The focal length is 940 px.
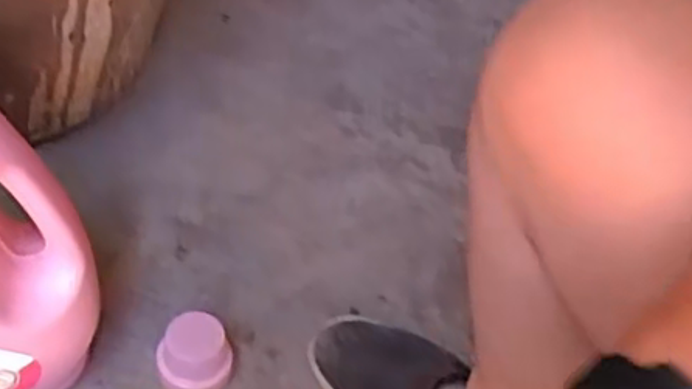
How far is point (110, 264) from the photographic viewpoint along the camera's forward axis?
32.72 inches

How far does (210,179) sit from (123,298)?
163 mm

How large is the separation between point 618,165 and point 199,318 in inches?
17.50

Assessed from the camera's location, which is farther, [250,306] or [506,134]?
[250,306]

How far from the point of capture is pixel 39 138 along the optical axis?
0.910 m

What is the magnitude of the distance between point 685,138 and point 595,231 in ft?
0.169

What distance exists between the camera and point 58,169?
34.52 inches

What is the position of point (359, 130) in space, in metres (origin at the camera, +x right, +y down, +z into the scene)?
(0.014, -0.067, 1.002)

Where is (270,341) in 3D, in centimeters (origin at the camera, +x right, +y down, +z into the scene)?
(-6.4, 12.6, 80.2)

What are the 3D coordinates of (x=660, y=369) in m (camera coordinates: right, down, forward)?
(0.098, 0.055, 0.298)

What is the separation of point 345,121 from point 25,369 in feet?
1.499

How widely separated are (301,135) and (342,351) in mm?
310

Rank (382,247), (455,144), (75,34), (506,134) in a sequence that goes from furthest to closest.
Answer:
(455,144)
(382,247)
(75,34)
(506,134)

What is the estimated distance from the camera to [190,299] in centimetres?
81.4

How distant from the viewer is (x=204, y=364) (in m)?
0.732

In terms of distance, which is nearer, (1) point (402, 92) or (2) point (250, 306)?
(2) point (250, 306)

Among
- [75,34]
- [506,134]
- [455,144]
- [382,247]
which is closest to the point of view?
[506,134]

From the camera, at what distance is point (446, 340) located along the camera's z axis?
81.7cm

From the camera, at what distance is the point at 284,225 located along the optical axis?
2.943 feet

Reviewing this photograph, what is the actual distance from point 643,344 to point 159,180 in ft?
2.170

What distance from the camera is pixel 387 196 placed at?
0.938 m

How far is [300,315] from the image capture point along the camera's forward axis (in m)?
0.828

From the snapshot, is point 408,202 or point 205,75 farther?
point 205,75
